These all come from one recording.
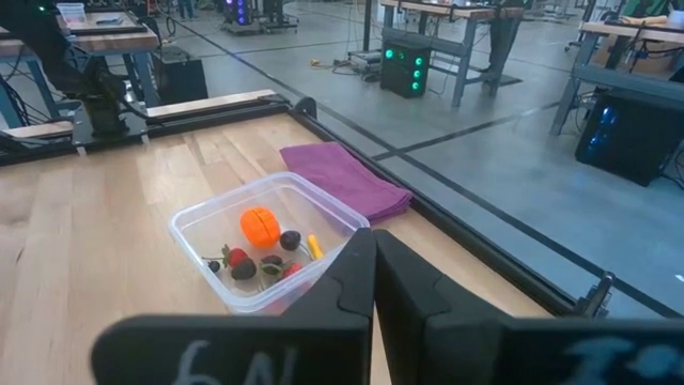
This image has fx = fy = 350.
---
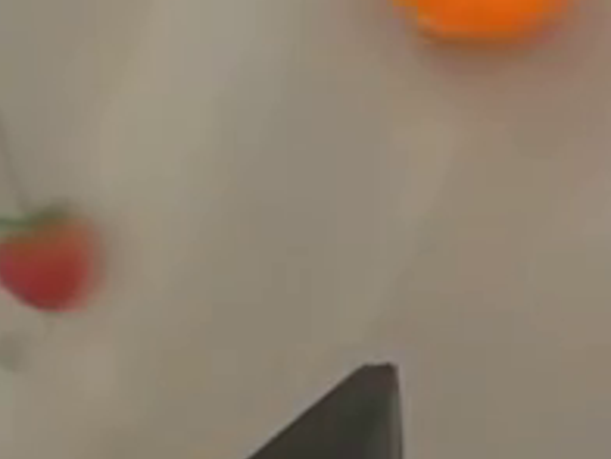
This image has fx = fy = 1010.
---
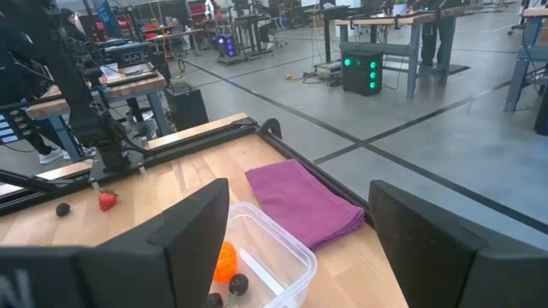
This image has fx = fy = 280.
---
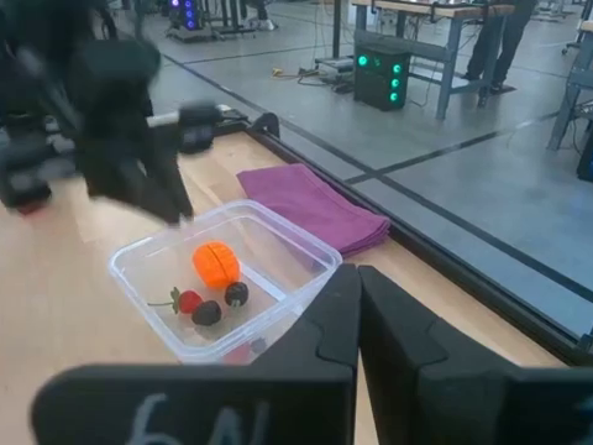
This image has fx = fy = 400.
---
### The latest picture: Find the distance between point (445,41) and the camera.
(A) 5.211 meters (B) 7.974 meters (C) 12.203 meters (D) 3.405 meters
(D) 3.405 meters

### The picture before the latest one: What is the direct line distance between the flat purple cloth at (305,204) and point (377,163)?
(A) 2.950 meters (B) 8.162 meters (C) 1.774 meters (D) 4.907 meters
(C) 1.774 meters

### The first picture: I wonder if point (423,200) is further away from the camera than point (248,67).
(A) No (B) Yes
(A) No

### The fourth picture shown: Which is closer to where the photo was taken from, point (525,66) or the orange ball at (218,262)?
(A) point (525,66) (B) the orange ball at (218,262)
(B) the orange ball at (218,262)

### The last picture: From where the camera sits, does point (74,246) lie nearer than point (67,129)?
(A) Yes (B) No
(B) No

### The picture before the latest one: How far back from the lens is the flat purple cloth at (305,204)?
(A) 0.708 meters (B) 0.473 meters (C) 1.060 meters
(B) 0.473 meters

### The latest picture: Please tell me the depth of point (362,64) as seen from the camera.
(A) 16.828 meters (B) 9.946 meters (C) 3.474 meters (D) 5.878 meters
(C) 3.474 meters

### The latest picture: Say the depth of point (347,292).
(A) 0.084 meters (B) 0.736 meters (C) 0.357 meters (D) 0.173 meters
(A) 0.084 meters

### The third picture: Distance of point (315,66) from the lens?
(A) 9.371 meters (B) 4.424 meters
(B) 4.424 meters

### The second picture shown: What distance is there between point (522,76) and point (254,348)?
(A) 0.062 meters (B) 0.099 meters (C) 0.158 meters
(B) 0.099 meters

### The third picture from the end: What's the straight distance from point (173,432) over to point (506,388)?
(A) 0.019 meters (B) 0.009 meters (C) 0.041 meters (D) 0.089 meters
(D) 0.089 meters

